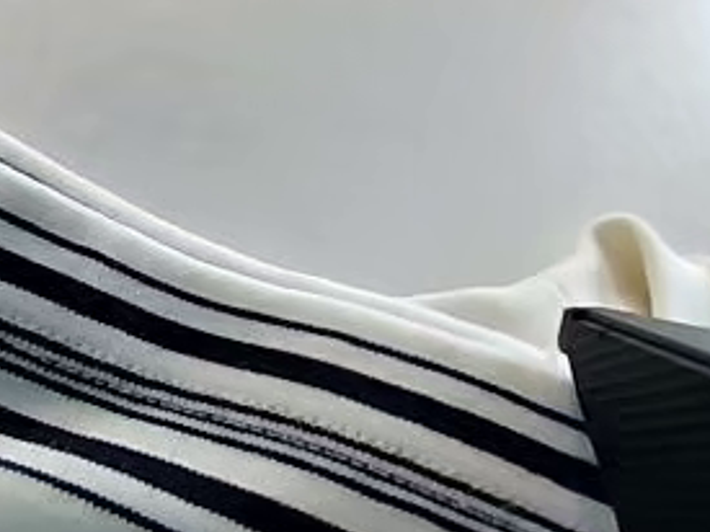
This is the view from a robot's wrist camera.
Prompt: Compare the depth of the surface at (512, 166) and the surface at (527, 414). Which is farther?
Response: The surface at (512, 166)

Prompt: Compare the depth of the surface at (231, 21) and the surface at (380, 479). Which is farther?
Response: The surface at (231, 21)

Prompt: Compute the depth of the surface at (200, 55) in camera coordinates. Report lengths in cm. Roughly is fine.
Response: Around 12cm

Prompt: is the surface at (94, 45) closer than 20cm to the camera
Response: Yes

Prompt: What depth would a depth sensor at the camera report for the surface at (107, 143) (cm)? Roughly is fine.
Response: Around 11cm

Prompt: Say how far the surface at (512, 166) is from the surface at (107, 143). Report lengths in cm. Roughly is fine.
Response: Around 6cm

